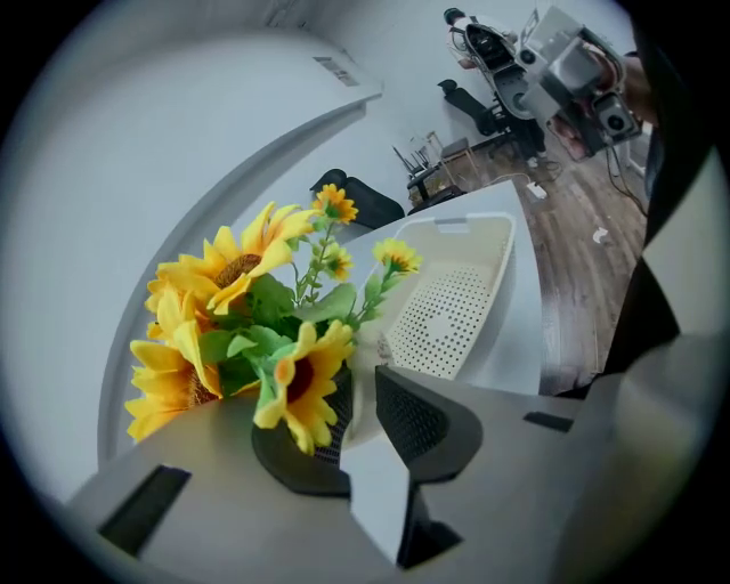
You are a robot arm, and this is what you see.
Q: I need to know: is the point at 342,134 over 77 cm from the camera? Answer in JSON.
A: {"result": true}
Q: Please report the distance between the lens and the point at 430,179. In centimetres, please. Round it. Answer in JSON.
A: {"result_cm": 180}
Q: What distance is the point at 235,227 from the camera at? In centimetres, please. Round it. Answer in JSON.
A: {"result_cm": 74}
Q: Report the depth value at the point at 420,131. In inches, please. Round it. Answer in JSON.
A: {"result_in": 76}
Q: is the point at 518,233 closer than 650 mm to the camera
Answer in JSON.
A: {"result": true}
